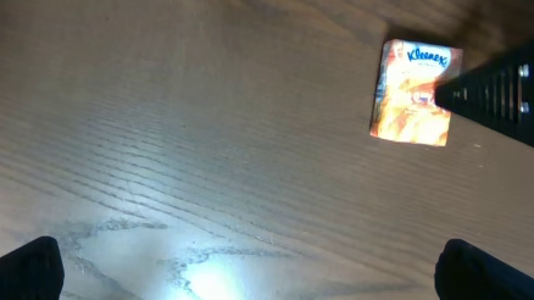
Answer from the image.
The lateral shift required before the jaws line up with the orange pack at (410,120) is 5 inches right.
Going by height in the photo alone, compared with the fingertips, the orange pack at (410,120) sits higher.
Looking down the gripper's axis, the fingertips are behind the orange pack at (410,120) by 8 inches.
